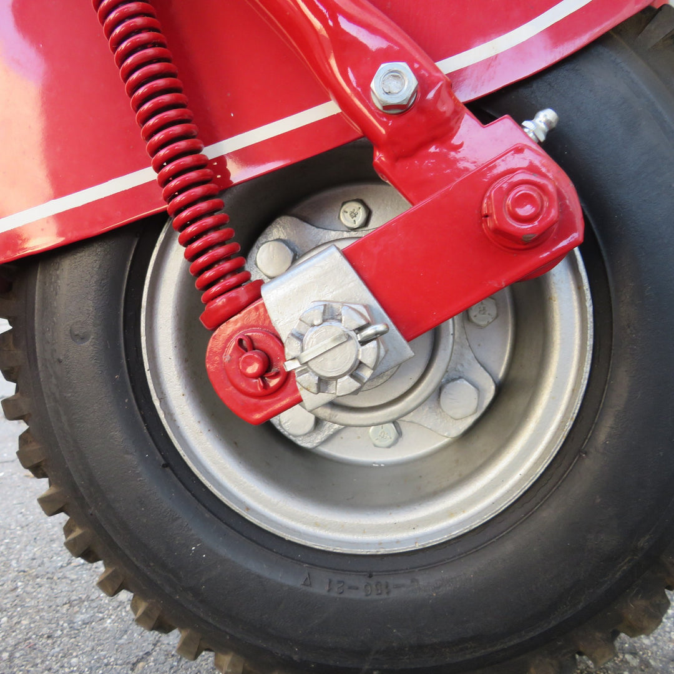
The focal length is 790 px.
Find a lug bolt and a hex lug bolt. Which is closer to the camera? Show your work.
Lug bolt: pixel (394, 87), depth ≈ 32.7 cm
Hex lug bolt: pixel (459, 399), depth ≈ 43.6 cm
Comparison: 32.7 < 43.6
Closer: lug bolt
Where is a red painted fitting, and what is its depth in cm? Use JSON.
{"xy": [521, 210], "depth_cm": 32.2}
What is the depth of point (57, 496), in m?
0.41
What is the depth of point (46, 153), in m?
0.37
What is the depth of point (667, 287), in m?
0.35
